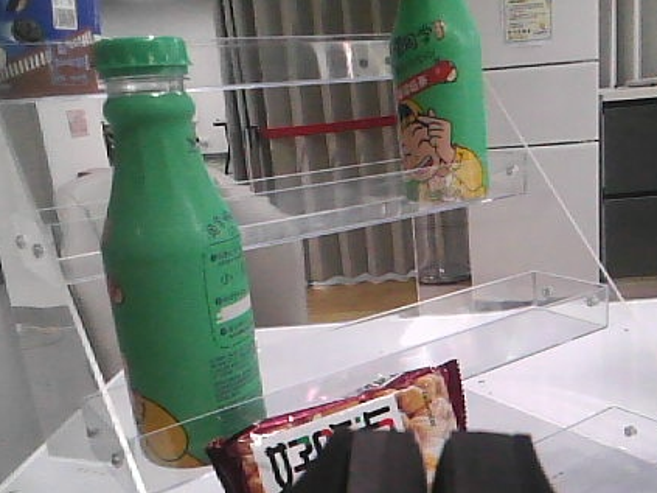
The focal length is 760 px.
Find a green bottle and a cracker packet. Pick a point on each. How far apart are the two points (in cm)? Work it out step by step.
Green bottle: at (176, 271), depth ≈ 35.6 cm
Cracker packet: at (280, 450), depth ≈ 35.5 cm
Difference in the image plane ≈ 9.6 cm
Depth difference = 35.6 − 35.5 = 0.1 cm
Straight-line distance = √(difference in the image plane² + depth difference²) = √(9.6² + 0.1²) = 9.6 cm
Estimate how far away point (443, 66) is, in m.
0.53
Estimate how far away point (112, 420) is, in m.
0.35
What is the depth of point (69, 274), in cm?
40.6
